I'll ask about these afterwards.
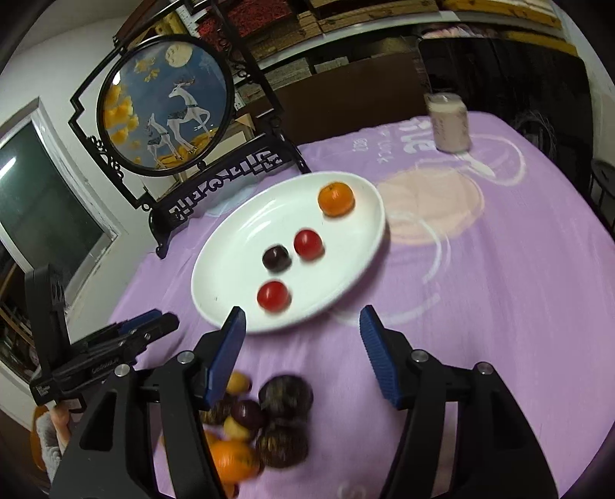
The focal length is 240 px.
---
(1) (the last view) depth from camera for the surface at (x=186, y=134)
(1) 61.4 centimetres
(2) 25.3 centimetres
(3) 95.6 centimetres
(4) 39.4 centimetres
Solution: 4
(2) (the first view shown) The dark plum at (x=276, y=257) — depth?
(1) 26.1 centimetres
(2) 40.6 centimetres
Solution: 1
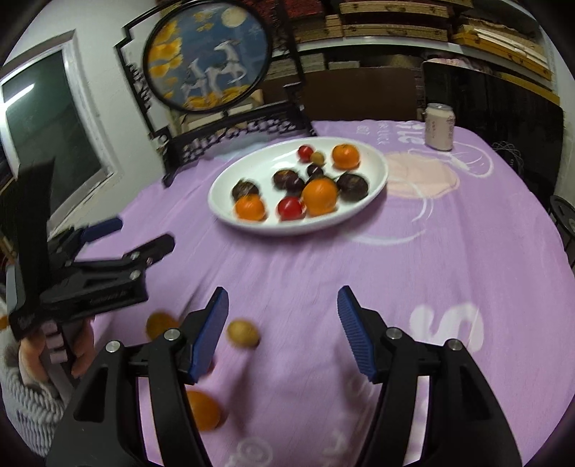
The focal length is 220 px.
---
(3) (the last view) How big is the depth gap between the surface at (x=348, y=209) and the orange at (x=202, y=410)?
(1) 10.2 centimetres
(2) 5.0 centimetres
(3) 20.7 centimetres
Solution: 1
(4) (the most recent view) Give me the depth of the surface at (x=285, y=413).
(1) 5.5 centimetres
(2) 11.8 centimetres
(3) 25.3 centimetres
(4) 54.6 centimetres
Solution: 2
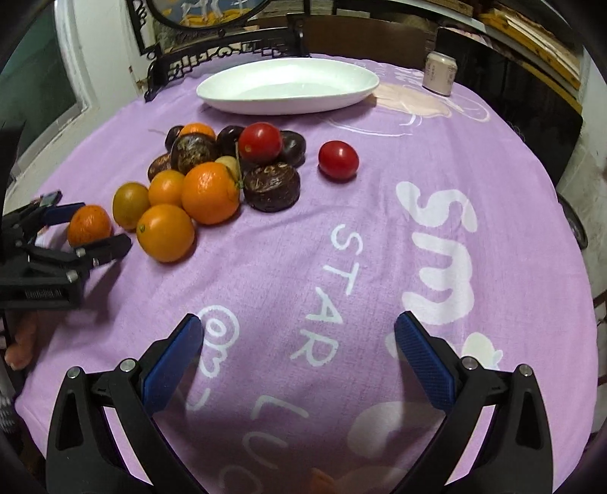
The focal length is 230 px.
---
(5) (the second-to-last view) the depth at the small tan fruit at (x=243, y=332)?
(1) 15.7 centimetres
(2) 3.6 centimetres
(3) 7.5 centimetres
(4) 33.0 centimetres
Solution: 1
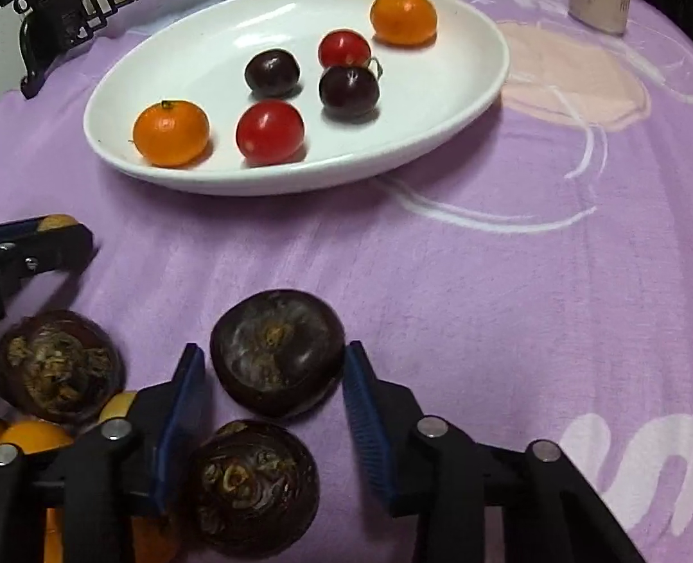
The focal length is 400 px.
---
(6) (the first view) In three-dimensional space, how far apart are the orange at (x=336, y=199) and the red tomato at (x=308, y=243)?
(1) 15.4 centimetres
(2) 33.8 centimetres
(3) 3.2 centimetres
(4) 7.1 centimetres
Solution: 4
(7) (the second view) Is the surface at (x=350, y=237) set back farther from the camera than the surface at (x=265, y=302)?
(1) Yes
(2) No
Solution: 1
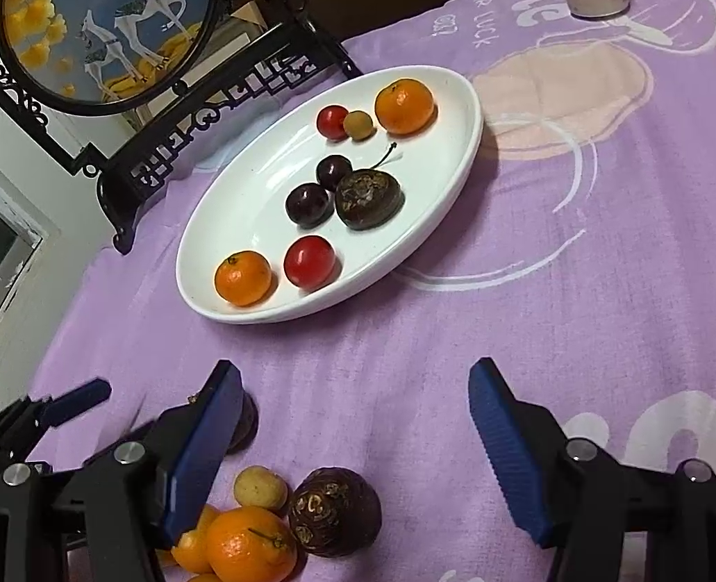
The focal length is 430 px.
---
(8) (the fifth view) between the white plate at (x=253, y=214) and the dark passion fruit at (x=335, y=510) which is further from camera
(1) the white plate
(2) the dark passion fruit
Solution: 1
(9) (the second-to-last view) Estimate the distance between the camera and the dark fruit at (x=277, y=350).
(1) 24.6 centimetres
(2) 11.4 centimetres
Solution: 2
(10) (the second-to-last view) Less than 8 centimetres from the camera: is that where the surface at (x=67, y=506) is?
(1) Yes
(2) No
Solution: 1
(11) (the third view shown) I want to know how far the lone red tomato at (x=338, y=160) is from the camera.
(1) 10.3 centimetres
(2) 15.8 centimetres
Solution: 2
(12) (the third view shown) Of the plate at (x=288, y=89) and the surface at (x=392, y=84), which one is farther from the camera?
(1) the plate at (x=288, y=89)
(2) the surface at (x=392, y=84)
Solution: 2
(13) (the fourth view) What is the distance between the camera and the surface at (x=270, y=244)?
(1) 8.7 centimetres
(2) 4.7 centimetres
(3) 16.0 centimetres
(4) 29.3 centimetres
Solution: 3
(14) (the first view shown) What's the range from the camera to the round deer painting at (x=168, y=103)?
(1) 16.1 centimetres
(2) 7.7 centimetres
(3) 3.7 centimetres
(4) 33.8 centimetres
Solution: 4
